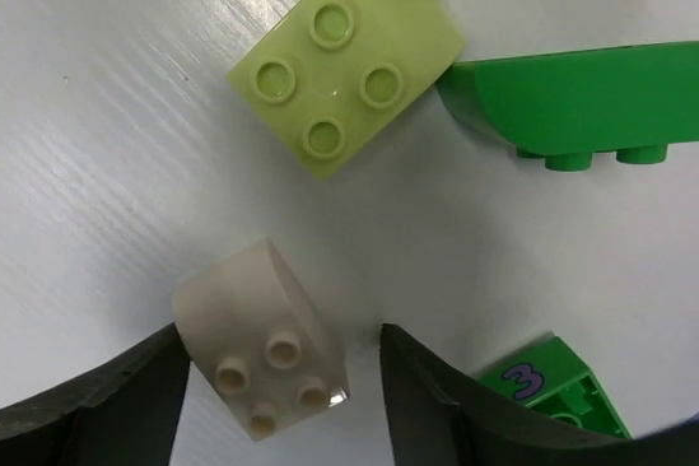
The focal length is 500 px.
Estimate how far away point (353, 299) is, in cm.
14.7
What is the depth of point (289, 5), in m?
0.119
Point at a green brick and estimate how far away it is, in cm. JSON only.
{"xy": [366, 42], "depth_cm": 10.4}
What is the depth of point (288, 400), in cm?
12.7
